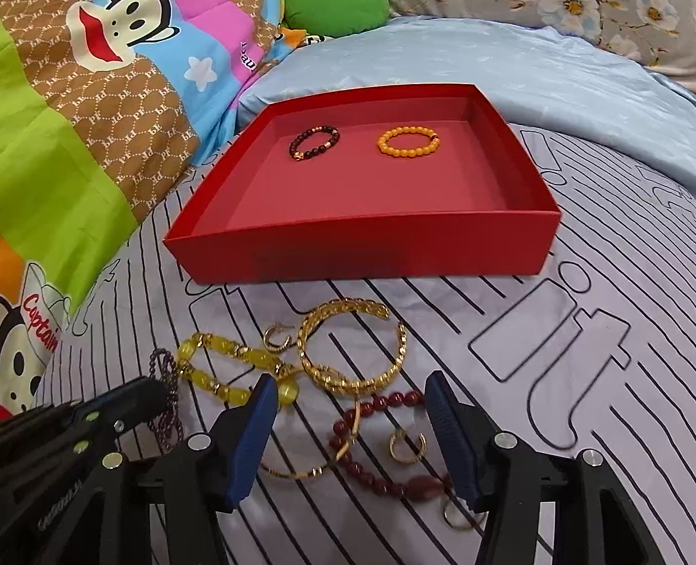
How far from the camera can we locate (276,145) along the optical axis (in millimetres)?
346

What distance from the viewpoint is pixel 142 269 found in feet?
0.828

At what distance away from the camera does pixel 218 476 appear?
6.4cm

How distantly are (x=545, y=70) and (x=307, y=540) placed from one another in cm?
65.9

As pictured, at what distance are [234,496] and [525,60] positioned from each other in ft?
2.260

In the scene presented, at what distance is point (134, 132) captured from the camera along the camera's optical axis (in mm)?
295

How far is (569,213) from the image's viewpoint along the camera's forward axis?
0.656ft

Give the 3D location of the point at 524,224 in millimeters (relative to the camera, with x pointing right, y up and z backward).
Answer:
(89, 31, -140)

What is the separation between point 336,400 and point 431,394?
0.061 meters

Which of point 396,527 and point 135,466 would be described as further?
point 396,527

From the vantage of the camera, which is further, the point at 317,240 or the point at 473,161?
the point at 473,161

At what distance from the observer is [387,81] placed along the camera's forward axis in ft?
1.125

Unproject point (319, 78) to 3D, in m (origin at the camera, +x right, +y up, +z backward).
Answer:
(-0.043, 0.304, -0.396)

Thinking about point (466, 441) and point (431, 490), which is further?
point (431, 490)

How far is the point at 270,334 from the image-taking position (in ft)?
0.600

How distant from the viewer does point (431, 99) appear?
0.300 meters

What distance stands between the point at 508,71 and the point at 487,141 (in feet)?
0.821

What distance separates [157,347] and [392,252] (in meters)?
0.175

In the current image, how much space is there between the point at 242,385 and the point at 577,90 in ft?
1.796

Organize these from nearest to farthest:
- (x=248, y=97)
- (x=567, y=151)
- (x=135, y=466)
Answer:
(x=135, y=466) < (x=567, y=151) < (x=248, y=97)

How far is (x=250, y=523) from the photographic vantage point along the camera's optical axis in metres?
0.116

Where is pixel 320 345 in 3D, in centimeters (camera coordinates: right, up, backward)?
(-1.5, -3.5, -17.2)

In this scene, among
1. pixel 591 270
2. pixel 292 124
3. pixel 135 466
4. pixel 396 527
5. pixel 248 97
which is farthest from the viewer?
pixel 248 97
